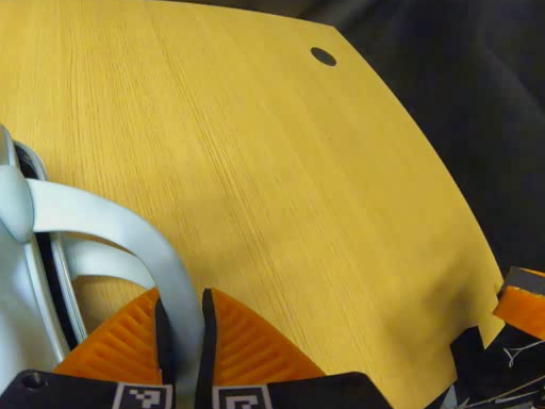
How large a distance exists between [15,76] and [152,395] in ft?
1.17

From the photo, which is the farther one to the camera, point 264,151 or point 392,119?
point 392,119

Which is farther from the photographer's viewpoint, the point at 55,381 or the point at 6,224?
the point at 6,224

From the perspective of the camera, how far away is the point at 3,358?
0.270 ft

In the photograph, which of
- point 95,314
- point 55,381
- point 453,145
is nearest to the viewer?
point 55,381

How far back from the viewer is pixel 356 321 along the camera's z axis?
11.38 inches

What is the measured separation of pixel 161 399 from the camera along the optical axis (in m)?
0.07

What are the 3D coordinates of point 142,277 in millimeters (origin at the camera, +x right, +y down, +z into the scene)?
(-78, 54, 197)

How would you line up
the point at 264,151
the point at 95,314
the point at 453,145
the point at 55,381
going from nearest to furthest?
the point at 55,381, the point at 95,314, the point at 264,151, the point at 453,145

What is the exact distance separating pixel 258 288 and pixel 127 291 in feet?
0.33

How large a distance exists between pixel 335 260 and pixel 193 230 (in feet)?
0.45

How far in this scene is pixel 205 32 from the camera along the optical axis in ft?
1.42

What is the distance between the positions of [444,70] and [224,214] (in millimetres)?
745

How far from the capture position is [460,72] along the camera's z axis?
0.70m

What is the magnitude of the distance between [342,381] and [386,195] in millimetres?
345

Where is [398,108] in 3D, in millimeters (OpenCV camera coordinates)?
(233, -182, 559)

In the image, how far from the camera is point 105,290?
0.677ft

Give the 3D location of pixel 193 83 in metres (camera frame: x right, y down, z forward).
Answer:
(-0.087, -0.156, 0.357)

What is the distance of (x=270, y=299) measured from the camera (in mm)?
263

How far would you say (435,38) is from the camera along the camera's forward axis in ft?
2.29

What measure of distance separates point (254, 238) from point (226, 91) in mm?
205

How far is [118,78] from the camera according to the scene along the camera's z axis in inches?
12.28

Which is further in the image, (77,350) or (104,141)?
(104,141)
